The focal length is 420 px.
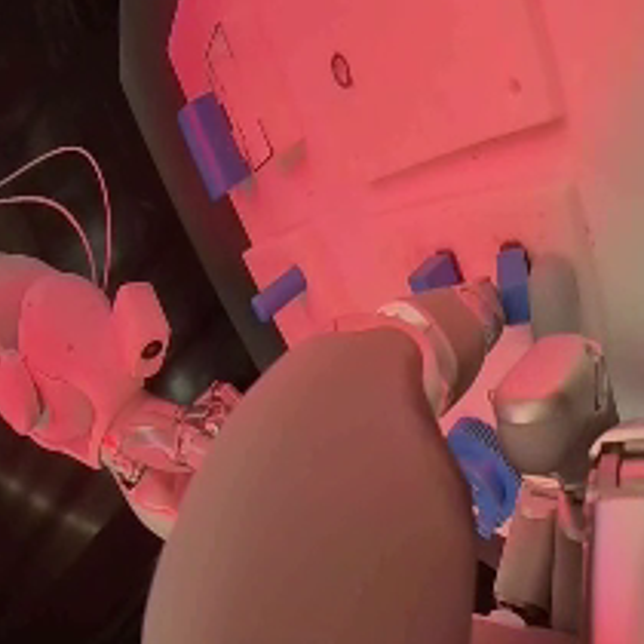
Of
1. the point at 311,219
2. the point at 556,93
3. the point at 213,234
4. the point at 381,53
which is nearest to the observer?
the point at 556,93

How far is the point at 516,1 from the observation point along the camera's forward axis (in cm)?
9.2

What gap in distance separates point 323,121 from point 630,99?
14.3 cm

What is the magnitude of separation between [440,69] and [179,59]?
295 millimetres

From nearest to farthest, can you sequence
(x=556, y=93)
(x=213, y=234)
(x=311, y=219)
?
(x=556, y=93), (x=311, y=219), (x=213, y=234)

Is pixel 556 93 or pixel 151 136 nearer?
pixel 556 93

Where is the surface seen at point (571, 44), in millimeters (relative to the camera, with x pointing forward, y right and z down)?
(89, 61, -63)

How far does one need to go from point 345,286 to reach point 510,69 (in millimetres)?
171

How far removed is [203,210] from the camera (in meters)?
0.51

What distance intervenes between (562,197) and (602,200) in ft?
0.04

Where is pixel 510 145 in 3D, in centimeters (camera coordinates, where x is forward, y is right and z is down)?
(12.1, 5.8, -4.8)

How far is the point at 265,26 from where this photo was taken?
0.20 m

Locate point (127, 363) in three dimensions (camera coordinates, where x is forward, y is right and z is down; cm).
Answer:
(32.8, -15.8, 2.3)

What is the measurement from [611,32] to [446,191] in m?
0.08

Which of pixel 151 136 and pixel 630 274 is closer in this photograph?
pixel 630 274

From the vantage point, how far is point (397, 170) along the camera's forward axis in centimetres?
16.5

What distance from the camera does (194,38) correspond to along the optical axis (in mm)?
293

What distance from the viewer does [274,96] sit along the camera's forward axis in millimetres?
217

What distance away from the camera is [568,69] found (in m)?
0.09

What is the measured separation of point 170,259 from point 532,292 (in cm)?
108.8

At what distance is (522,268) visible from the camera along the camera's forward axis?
124 millimetres

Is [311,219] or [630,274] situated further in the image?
[311,219]

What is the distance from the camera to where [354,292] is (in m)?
0.26
